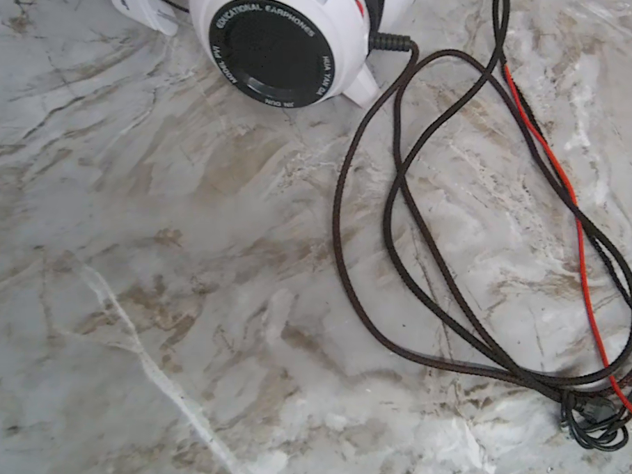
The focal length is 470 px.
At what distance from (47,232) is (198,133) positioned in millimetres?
92

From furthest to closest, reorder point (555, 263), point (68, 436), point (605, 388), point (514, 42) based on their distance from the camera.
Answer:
point (514, 42), point (555, 263), point (605, 388), point (68, 436)

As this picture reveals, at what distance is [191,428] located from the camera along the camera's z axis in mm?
241

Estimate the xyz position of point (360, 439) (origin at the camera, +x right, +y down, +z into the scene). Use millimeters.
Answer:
(25, 100, 242)

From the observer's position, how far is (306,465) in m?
0.24

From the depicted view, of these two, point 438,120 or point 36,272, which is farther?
point 438,120

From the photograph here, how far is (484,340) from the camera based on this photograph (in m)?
0.27

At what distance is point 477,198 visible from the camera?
30.6 cm

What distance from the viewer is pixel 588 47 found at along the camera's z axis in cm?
37.7

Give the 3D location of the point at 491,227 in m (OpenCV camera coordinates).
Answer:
(0.119, -0.006, 0.298)

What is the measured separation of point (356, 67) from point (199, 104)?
4.02 inches

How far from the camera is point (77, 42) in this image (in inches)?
12.70

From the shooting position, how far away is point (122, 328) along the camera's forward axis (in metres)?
0.26

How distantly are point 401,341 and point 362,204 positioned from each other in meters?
0.08

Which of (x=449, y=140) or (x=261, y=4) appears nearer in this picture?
(x=261, y=4)

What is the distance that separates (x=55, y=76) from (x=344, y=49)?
0.17 meters

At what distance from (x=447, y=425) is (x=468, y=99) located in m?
0.20

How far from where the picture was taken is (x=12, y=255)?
26.9 centimetres

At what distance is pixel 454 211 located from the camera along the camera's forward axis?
30.0cm

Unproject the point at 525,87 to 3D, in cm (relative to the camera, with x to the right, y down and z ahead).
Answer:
(16.8, -11.1, 35.0)

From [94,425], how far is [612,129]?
0.39 metres

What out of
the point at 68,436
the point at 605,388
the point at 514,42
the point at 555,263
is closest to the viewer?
the point at 68,436
